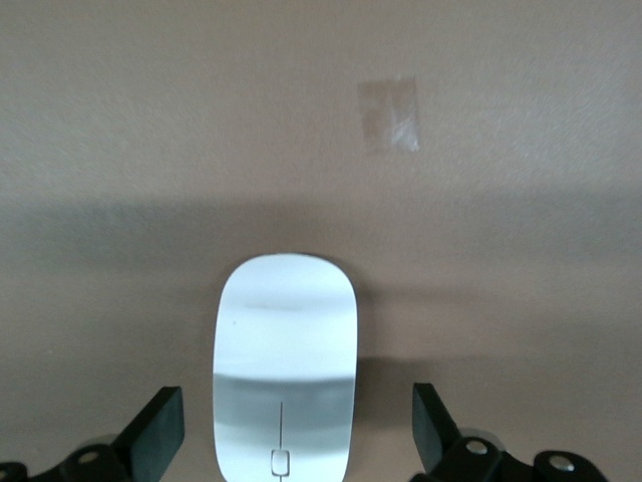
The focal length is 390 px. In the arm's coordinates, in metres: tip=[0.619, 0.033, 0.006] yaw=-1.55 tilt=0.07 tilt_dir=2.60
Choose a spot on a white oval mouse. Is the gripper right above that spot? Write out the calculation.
White oval mouse: pixel (286, 373)
Spot straight below the gripper: (299, 392)
Gap right in the picture ≈ -0.005 m
Gap up in the picture ≈ 0.010 m
Picture right, in the arm's axes = (cos(yaw), sin(yaw)) = (cos(-1.55), sin(-1.55)) = (0.021, -1.000)
Picture up, in the arm's axes = (-sin(yaw), cos(yaw)) = (1.000, 0.021)
Move = gap right × picture right + gap up × picture up = -0.005 × (0.021, -1.000) + 0.010 × (1.000, 0.021) = (0.010, 0.005) m
Target = tip + move = (0.619, 0.033) + (0.010, 0.005) = (0.629, 0.038) m
Distance to move = √(0.010² + 0.005²) = 0.011 m
Lined up (within 0.02 m)? 0.011 < 0.02, so yes
